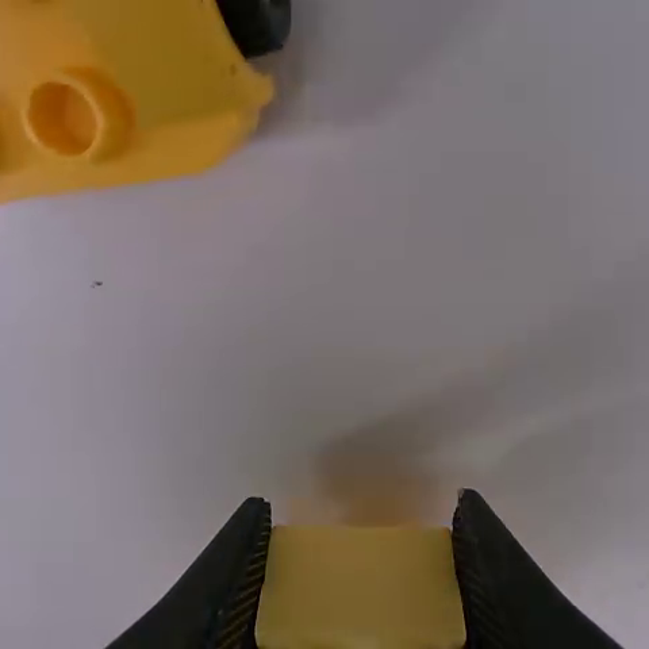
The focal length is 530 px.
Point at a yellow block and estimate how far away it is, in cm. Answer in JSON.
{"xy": [344, 587], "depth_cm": 8.2}
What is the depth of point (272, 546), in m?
0.086
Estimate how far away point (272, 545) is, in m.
0.087
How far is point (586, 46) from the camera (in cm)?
6.9
